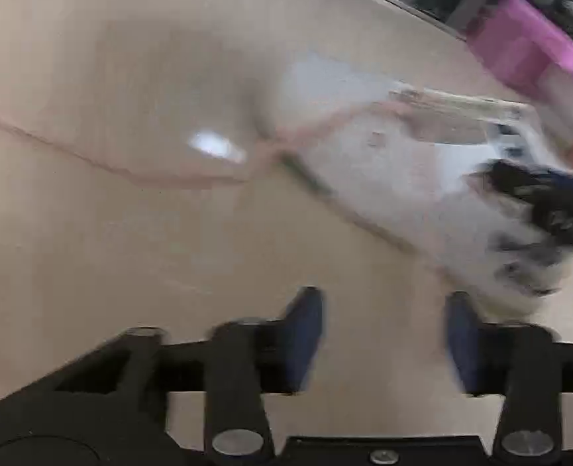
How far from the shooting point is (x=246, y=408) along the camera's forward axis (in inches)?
2.99

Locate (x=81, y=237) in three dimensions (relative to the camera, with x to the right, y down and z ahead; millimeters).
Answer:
(-95, 4, 212)

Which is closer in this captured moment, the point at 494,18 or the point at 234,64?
the point at 234,64

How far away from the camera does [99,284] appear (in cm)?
20.1

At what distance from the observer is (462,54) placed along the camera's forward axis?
2.572 feet

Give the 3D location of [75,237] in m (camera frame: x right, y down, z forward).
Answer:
(-0.097, 0.004, 0.211)

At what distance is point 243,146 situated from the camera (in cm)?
31.4

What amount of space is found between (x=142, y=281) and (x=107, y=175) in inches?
2.59

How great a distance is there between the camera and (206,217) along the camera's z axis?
25.7 cm

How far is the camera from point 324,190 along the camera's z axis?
317 millimetres

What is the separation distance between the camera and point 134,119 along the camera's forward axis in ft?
0.933

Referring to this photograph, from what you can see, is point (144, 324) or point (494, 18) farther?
point (494, 18)

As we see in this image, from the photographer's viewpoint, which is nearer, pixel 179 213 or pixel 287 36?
pixel 179 213

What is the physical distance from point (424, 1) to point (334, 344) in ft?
2.654

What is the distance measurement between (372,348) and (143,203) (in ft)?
0.446

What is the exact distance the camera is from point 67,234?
21.0 cm
